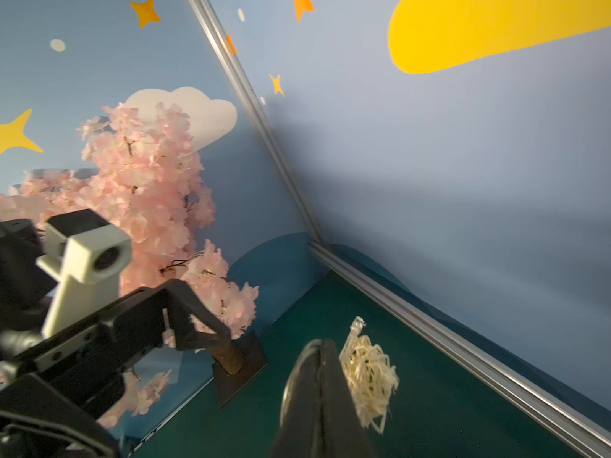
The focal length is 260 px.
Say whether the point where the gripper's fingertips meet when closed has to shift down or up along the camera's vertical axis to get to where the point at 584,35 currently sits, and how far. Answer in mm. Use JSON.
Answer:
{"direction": "up", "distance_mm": 166}

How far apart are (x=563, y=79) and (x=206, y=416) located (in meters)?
0.853

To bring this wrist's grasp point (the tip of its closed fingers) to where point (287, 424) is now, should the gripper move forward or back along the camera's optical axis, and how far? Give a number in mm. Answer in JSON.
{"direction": "back", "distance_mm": 34}

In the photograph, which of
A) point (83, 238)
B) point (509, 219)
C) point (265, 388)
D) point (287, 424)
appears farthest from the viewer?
point (265, 388)

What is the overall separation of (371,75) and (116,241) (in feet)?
1.043

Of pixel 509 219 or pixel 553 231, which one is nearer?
pixel 553 231

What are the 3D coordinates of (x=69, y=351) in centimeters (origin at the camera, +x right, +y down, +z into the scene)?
(-15.9, 7.7, 18.3)

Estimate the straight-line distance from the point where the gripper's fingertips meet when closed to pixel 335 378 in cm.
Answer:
2.2

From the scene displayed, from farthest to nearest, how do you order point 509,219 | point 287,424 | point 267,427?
point 267,427, point 509,219, point 287,424

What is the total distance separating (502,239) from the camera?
29.9 cm

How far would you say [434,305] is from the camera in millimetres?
510

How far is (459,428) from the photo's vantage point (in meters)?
0.428

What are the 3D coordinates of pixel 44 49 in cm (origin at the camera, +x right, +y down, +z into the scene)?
(-48.3, -31.0, 47.4)

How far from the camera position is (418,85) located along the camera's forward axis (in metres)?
0.274

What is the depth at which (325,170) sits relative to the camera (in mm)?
557

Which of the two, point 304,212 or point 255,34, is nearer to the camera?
point 255,34

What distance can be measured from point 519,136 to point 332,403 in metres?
0.272

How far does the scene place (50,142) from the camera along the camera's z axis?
0.510 meters

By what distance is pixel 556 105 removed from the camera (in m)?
0.191

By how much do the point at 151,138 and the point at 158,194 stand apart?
0.082m

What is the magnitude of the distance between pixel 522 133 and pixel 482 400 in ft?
1.398

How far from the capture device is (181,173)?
1.456 ft

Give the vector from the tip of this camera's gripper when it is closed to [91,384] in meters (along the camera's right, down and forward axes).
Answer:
(-0.153, 0.055, 0.091)

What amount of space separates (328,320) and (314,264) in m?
0.190

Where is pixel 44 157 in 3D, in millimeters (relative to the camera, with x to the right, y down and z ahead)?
(-510, -130, 511)

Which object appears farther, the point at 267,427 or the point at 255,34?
the point at 267,427

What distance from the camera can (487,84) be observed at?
0.724ft
